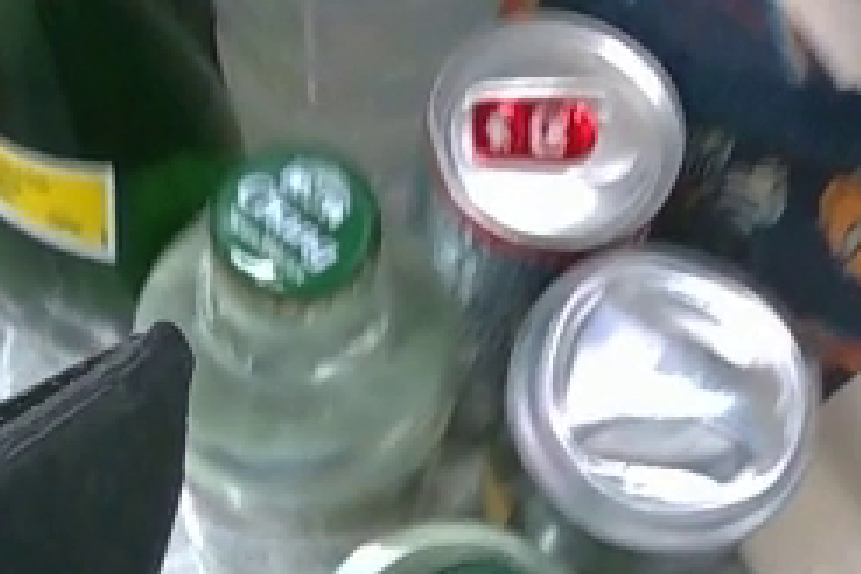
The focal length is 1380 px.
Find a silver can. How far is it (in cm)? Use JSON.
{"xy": [659, 404], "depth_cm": 23.9}
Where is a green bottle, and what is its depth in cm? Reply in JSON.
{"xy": [22, 64], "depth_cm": 24.2}
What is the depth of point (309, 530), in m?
0.28
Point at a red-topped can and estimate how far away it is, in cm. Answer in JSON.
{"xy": [558, 141], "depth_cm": 27.3}
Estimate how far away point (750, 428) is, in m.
0.24
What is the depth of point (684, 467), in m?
0.24
